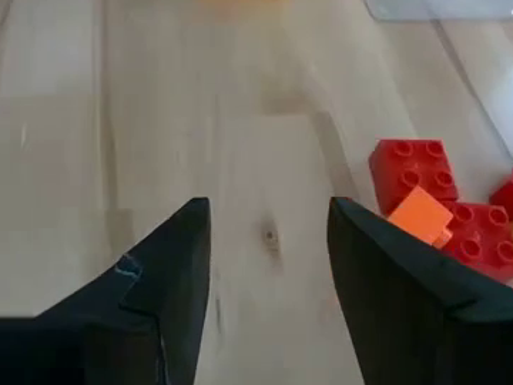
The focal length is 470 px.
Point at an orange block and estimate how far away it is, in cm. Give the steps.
Pixel: (419, 216)
Endpoints: (401, 202), (451, 235)
Size in the image = sqrt((451 - 401)^2 + (235 - 202)^2) = 60 px
True size ≈ 2.4 cm
Depth = focal length * true size / size in the image = 470 * 2.4 / 60 = 18.8 cm
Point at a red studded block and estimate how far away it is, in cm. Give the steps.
Pixel: (406, 161)
Endpoints: (374, 180), (448, 163)
Size in the image = sqrt((448 - 374)^2 + (180 - 163)^2) = 76 px
True size ≈ 3.5 cm
Depth = focal length * true size / size in the image = 470 * 3.5 / 76 = 21.6 cm
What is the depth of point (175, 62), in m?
0.265
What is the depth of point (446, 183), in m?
0.211
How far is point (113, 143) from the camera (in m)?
0.232
